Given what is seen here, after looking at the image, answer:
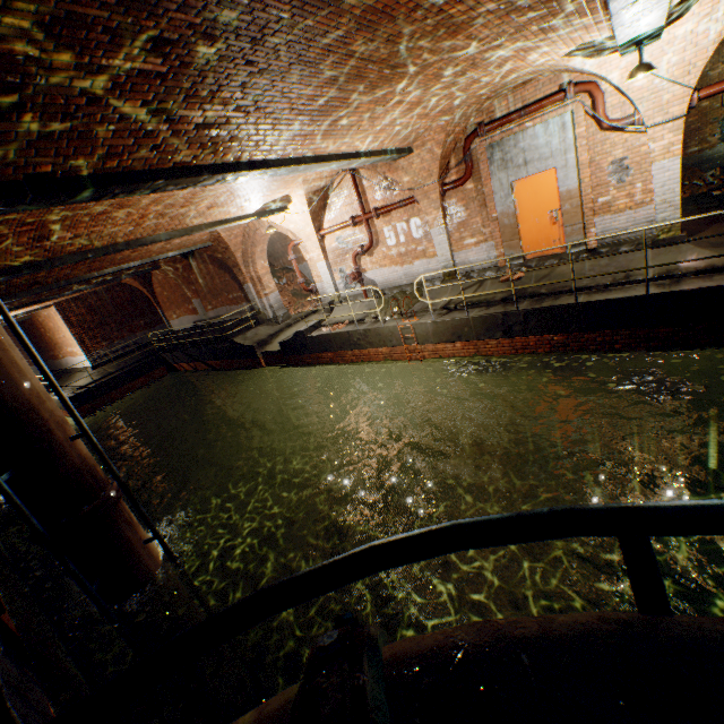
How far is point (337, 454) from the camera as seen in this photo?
47.2 feet

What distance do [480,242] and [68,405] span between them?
34.2ft

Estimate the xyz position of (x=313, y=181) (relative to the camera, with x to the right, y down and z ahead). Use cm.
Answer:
(-150, -564, 1132)

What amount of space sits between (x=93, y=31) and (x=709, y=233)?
12277mm

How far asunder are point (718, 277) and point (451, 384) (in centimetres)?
617

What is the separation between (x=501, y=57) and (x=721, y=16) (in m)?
3.83

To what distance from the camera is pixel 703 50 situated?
21.3ft

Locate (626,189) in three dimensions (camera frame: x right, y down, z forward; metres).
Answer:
(6.16, -4.02, 8.45)

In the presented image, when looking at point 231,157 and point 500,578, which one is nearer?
point 231,157

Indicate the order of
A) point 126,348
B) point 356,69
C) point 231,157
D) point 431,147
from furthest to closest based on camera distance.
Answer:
point 126,348
point 431,147
point 231,157
point 356,69

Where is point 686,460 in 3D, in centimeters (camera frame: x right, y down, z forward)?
(747, 228, 834)

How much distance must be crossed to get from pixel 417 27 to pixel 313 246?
405 inches

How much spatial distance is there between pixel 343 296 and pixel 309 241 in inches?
97.0

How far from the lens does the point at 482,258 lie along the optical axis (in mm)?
10945

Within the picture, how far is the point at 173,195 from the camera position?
7379 millimetres

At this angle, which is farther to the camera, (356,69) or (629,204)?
(629,204)

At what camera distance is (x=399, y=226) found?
11922mm

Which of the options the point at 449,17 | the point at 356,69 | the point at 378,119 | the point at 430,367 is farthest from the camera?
the point at 430,367

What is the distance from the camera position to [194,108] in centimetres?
378

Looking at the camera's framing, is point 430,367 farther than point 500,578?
Yes

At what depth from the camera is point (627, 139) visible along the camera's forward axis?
26.4ft

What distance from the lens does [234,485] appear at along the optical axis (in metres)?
15.6

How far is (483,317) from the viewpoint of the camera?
30.6ft
